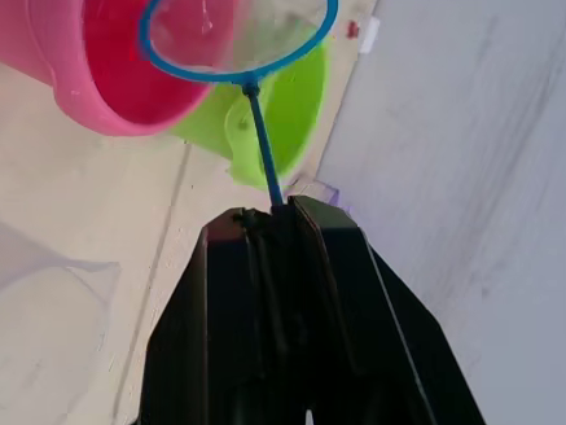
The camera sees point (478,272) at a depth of 74 cm.
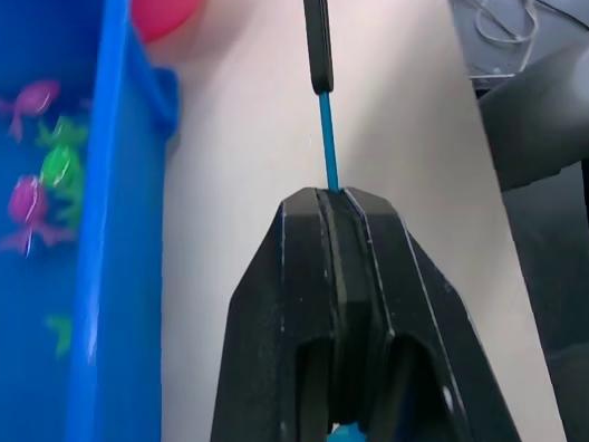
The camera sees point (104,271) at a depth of 15 cm.
